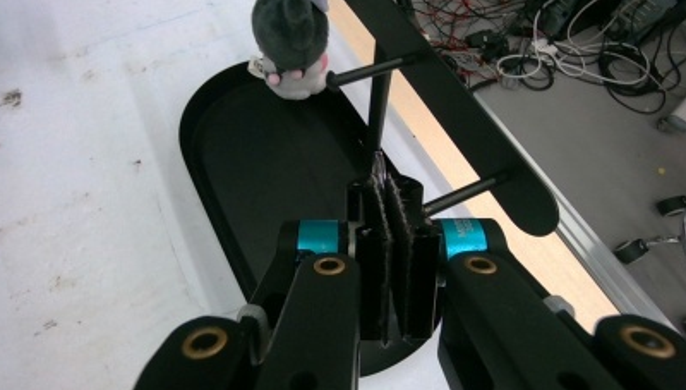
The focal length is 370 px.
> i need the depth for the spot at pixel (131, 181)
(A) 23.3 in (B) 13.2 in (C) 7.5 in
B
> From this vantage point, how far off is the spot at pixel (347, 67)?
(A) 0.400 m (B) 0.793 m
A
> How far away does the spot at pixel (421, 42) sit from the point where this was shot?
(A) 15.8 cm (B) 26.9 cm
A
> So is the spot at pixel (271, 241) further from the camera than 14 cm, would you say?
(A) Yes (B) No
A
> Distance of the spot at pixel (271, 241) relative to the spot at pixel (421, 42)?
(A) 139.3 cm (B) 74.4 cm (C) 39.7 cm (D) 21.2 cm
D
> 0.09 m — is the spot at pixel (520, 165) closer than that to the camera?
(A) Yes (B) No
B
